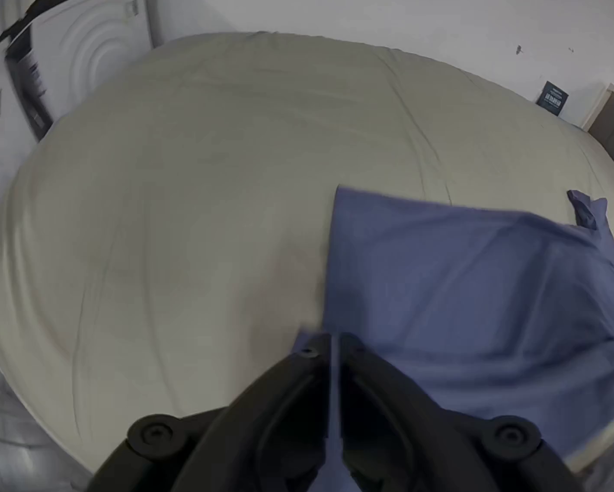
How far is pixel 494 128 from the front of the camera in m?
0.398

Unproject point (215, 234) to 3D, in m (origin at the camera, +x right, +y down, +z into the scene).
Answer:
(-0.099, -0.012, 0.255)

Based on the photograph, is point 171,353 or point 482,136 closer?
point 171,353

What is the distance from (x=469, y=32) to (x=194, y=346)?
122.1 centimetres

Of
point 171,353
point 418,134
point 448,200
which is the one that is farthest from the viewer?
point 418,134

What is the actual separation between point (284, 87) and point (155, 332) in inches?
19.33

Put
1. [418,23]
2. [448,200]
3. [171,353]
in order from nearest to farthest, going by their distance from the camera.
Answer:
[171,353], [448,200], [418,23]

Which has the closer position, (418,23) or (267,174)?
(267,174)

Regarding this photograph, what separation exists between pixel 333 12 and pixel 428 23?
14.65 inches

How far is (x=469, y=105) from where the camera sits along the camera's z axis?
45.7cm

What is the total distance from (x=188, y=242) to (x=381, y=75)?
617mm

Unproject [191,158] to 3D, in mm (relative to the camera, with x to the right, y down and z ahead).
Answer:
(-172, -124, 322)

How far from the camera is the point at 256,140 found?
34.0 centimetres

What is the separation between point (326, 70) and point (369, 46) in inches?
17.04

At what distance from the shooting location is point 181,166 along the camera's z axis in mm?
315

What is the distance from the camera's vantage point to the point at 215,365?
18.8 cm

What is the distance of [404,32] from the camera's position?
2.125 feet

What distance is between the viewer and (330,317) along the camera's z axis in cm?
20.9

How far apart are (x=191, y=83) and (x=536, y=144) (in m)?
0.888

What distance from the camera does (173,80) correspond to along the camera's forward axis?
0.526 metres

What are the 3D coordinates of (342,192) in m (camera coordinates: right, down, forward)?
(0.041, -0.062, 0.277)

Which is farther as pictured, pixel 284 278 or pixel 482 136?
pixel 482 136

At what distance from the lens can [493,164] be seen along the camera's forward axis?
321mm
